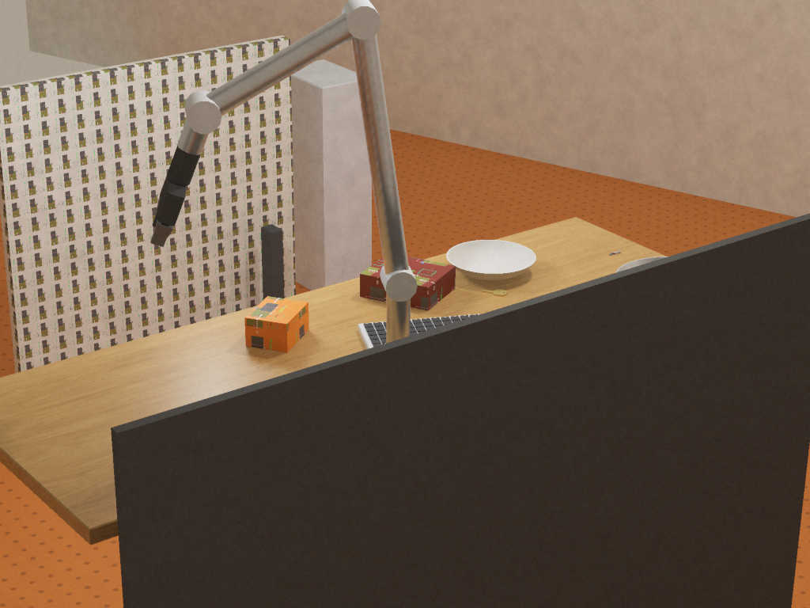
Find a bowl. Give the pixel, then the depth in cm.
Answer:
[491,259], 366.7 cm

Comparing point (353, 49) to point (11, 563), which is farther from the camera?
point (11, 563)

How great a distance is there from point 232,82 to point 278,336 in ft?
1.810

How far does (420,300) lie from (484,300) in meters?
0.138

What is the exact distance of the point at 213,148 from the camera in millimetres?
4864

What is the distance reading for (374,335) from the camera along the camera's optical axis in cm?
329.2

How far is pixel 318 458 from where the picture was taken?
2.720 meters

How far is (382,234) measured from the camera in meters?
3.083

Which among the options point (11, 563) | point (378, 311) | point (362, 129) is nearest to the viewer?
point (378, 311)

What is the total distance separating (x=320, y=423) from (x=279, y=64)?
24.62 inches

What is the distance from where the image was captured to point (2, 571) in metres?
4.251

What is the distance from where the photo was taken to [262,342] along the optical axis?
3.265m

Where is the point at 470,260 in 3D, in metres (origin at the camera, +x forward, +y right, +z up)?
(3.656, 0.137, 0.092)

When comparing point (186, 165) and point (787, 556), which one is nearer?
point (186, 165)

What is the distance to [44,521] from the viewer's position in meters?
4.470

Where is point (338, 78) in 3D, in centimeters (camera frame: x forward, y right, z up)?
(557.9, -21.4, 72.2)

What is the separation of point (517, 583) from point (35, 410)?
905mm

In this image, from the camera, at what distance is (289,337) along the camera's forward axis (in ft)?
10.685
